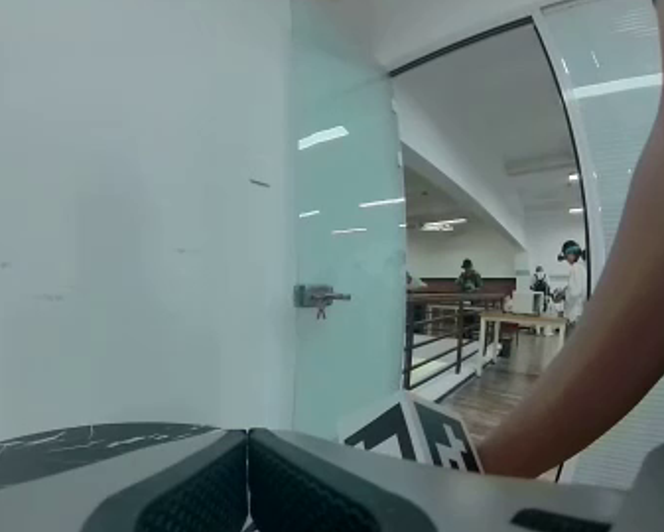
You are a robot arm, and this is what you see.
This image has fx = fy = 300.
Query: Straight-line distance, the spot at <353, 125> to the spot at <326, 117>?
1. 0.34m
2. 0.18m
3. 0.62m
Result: 2. 0.18m
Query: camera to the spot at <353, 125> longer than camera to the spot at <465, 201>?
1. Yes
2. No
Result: 2. No
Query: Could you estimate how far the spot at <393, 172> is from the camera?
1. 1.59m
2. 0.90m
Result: 1. 1.59m
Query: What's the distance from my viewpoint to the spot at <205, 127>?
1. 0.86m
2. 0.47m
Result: 1. 0.86m
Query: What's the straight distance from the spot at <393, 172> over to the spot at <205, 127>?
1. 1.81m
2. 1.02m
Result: 2. 1.02m
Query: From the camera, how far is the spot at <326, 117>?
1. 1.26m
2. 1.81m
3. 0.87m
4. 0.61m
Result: 1. 1.26m
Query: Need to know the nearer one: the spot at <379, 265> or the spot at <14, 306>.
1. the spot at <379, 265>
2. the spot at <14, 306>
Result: 2. the spot at <14, 306>
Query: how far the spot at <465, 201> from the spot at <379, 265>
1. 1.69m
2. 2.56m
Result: 2. 2.56m
